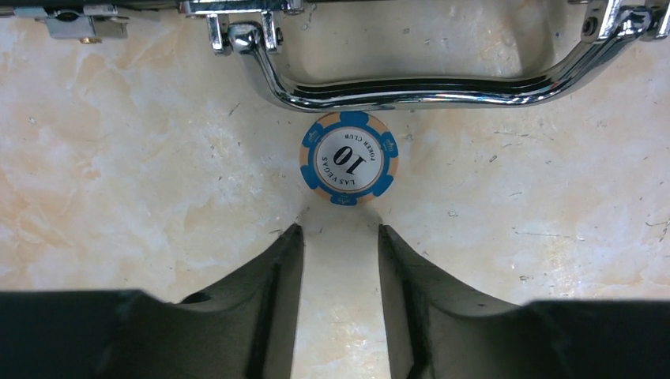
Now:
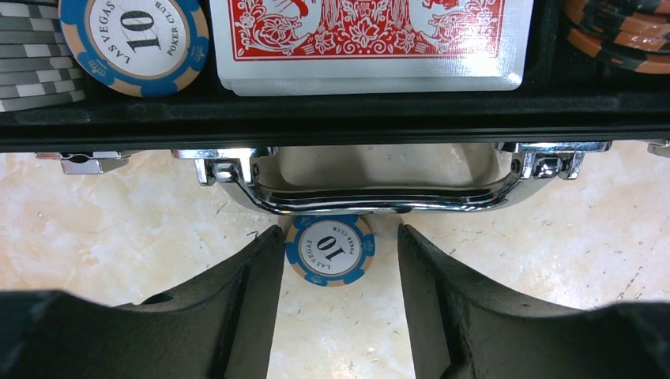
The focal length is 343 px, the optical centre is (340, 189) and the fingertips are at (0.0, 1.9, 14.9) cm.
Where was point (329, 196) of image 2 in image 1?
[357, 88]
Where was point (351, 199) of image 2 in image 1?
[383, 89]
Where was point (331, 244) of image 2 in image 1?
[348, 155]
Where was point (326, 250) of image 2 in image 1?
[345, 164]
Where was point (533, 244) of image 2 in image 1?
[585, 149]
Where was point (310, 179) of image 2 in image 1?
[336, 70]
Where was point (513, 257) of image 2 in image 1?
[560, 166]
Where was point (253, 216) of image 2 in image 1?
[270, 117]
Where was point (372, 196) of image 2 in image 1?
[407, 86]
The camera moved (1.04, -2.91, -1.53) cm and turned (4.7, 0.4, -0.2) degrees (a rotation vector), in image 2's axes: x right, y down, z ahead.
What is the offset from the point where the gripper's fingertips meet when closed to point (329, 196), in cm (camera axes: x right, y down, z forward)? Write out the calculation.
In image 1: (357, 88)
Lens distortion: small
Without the rotation = (357, 88) rotated by (-4.7, -0.4, 0.2) degrees = (355, 118)
Disparity in y = 118 - 196 = -78 px
Pixels from centre = 118 - 189 = -71 px
Depth = (focal length * move down - pixels from centre * move ahead) / disparity = (343 * (-2.91) - (-71) * (-1.53)) / (-78) = (-998.13 - 108.63) / (-78) = -1106.76 / (-78) = 14.2 cm
Right of the camera = (x - centre x) * depth / focal length = (329 - 340) * 14.2 / 343 = -0.5 cm
Down from the camera = (y - centre y) * depth / focal length = (196 - 189) * 14.2 / 343 = 0.3 cm
From the fingertips = (right, down, depth) - fingertips = (-0.5, 0.3, 14.2) - (0.0, 1.9, 14.9) = (-0.5, -1.6, -0.7) cm
Between the fingers? maybe
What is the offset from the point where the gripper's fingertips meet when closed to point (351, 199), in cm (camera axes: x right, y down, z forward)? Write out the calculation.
In image 1: (383, 89)
Lens distortion: small
Without the rotation = (383, 89) rotated by (-4.7, -0.4, 0.2) degrees = (380, 119)
Disparity in y = 119 - 199 = -80 px
Pixels from centre = 119 - 189 = -70 px
Depth = (focal length * move down - pixels from centre * move ahead) / disparity = (343 * (-2.91) - (-70) * (-1.53)) / (-80) = (-998.13 - 107.1) / (-80) = -1105.23 / (-80) = 13.8 cm
Right of the camera = (x - centre x) * depth / focal length = (351 - 340) * 13.8 / 343 = 0.4 cm
Down from the camera = (y - centre y) * depth / focal length = (199 - 189) * 13.8 / 343 = 0.4 cm
From the fingertips = (right, down, depth) - fingertips = (0.4, 0.4, 13.8) - (0.0, 1.9, 14.9) = (0.4, -1.5, -1.1) cm
Between the fingers? no
